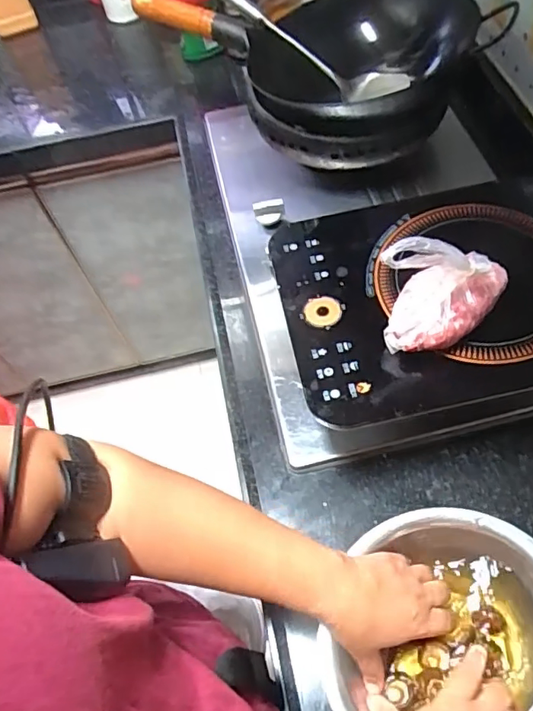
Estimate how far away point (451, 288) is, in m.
0.463
